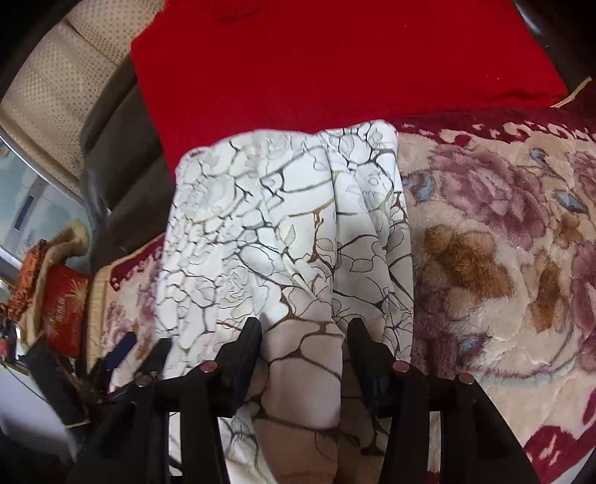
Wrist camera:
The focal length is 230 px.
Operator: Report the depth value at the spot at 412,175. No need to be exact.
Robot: 19 cm
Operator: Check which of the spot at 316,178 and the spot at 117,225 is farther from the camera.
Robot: the spot at 117,225
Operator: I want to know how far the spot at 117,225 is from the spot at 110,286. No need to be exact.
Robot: 19 cm
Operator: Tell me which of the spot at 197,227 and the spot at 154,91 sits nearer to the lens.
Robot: the spot at 197,227
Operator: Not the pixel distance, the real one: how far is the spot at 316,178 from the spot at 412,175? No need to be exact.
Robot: 10 cm
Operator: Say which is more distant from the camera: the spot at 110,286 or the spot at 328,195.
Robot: the spot at 110,286
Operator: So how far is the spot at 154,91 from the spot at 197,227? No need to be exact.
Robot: 34 cm
